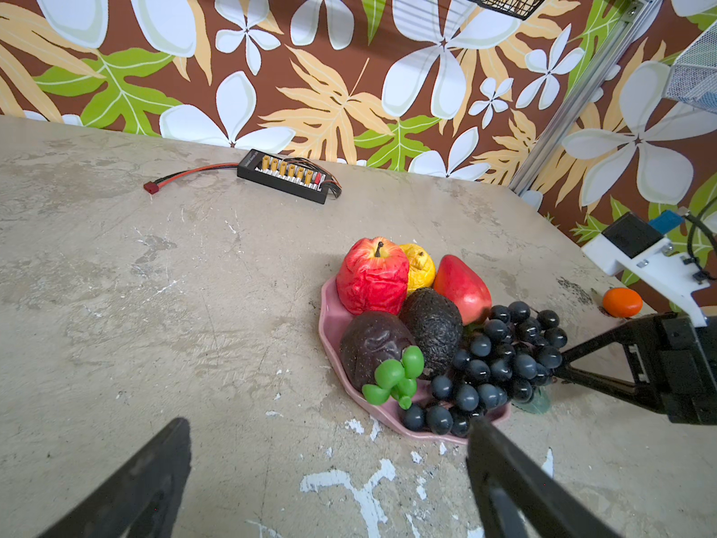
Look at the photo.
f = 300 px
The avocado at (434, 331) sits 0.261m from the camera.
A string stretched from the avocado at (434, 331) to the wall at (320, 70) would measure 0.463m.
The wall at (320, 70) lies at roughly 0.510m from the camera.
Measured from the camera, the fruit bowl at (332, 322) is 0.285m away.
